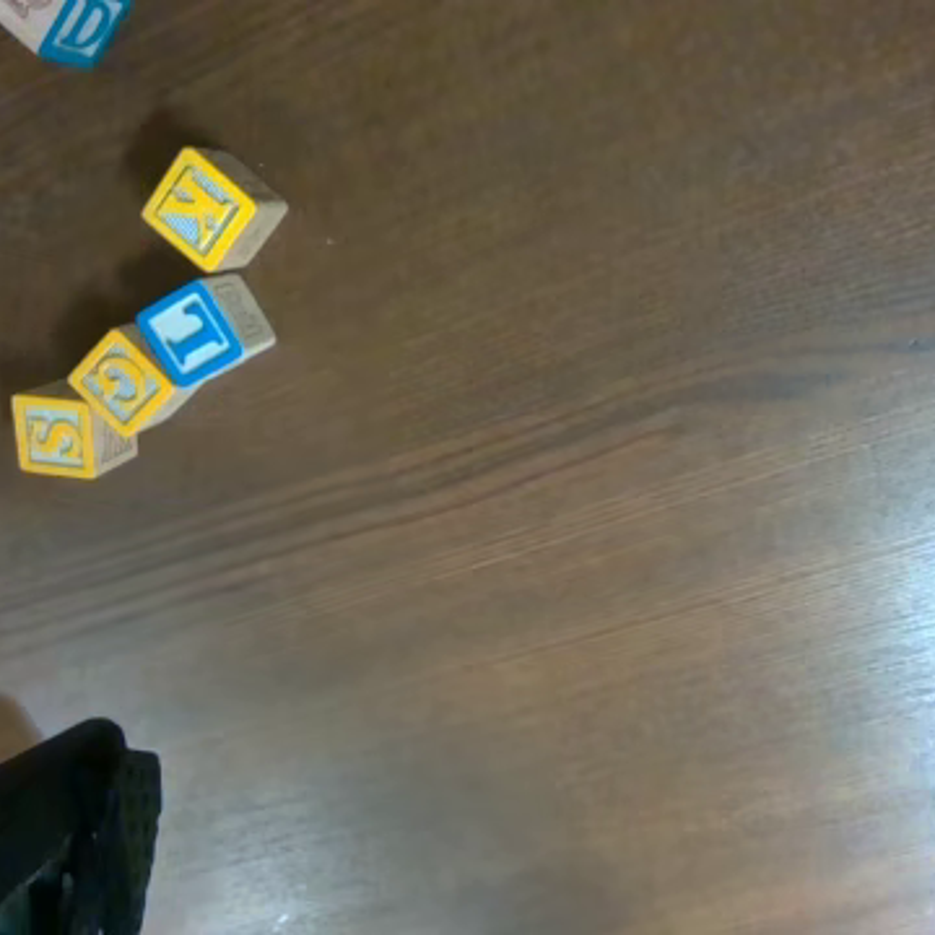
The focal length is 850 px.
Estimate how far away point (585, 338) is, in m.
0.320
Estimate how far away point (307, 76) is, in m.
0.302
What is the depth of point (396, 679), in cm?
37.2
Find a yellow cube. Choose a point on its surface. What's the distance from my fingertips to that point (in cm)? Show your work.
Where the fingertips would meet: at (546, 774), depth ~ 9.5 cm
Yellow cube: at (120, 380), depth ~ 30.6 cm
Forward = object depth - fingertip depth = 30.6 - 9.5 = 21.1 cm
Right of the fingertips ~ -15.6 cm
Down from the fingertips ~ -6.6 cm
Straight-line distance = sqrt(forward**2 + right**2 + down**2) = sqrt(21.1**2 + (-15.6)**2 + (-6.6)**2) = 27.1 cm
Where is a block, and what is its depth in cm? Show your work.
Pixel: (68, 440)
Opposite edges: (16, 431), (115, 431)
Apparent size = 115 - 16 = 99 px
Physical size ~ 3.6 cm
Distance from the camera = focal length * physical size / apparent size = 850 * 3.6 / 99 = 30.9 cm
